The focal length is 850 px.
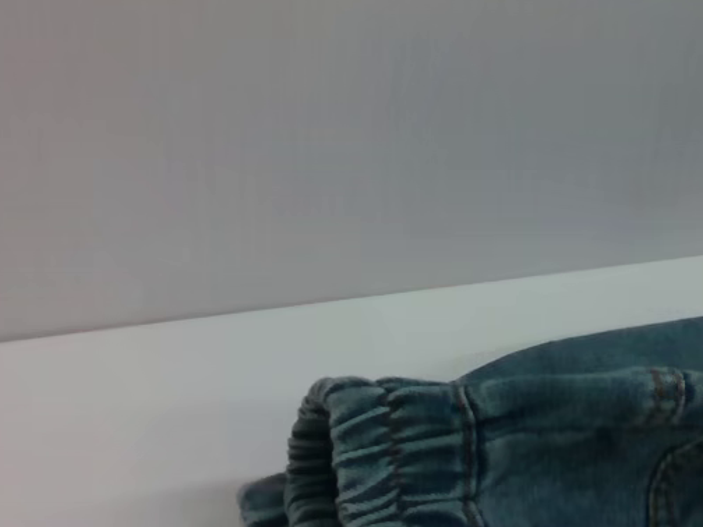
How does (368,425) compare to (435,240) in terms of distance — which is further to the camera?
(435,240)

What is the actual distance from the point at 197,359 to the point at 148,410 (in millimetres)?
33

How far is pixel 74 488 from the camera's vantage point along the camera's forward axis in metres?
0.313

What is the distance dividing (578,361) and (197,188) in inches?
6.75

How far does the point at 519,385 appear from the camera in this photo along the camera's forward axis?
26.2 cm

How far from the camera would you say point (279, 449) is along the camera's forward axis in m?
0.329

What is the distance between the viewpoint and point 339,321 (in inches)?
15.16

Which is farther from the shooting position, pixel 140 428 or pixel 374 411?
pixel 140 428

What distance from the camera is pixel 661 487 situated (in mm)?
280

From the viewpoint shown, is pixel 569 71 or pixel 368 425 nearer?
pixel 368 425

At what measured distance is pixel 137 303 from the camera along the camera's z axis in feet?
1.190

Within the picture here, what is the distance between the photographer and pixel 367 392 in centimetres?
25.3

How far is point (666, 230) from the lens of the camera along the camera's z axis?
409mm

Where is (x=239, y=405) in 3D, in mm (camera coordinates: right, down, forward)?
(-46, 58, 346)

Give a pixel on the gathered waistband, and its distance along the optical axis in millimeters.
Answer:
[389, 480], 248 millimeters

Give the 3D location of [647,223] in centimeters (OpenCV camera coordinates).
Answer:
(13.9, -1.9, 40.3)

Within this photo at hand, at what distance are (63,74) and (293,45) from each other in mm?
78

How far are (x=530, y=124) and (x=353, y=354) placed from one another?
122 mm
